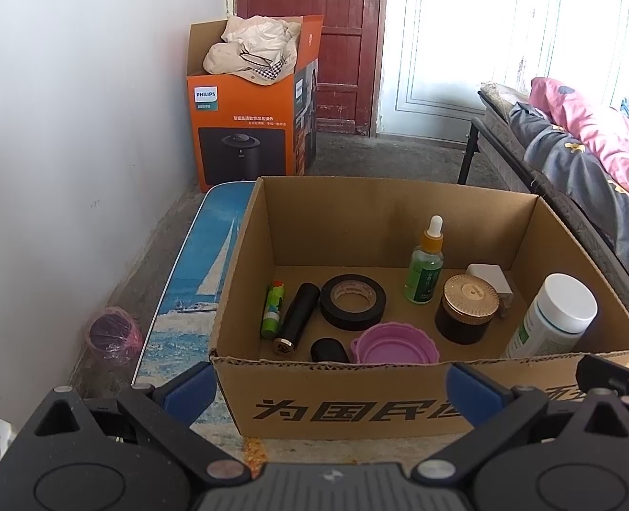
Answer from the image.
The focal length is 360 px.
Less than 100 cm from the camera: is that where the surface at column 509, row 51 is? Answer: no
What's the camera's distance to the surface at column 197, row 196, in cm? Answer: 150 cm
Could you check which is nearer to the camera, the surface at column 341, row 352 or the surface at column 458, row 139? Answer: the surface at column 341, row 352
In terms of distance to the camera, which is greater: the surface at column 411, row 34 or the surface at column 181, row 229? Answer: the surface at column 411, row 34
depth of the surface at column 551, row 89
Use cm. Answer: 82 cm
I'm wondering how far the surface at column 341, row 352 is from the surface at column 411, row 34. Use cm. Answer: 195 cm
Find the distance between the surface at column 197, row 196 and the surface at column 181, row 229. Use cm. Answer: 24 cm
